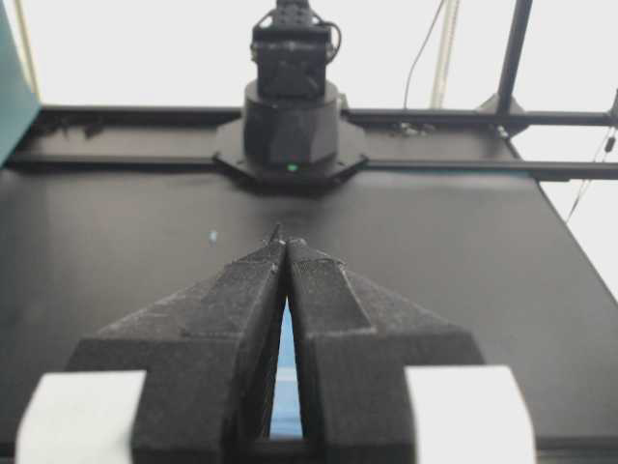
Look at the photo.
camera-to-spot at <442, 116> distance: 0.88 m
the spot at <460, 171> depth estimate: 0.75 m
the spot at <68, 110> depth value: 0.89 m
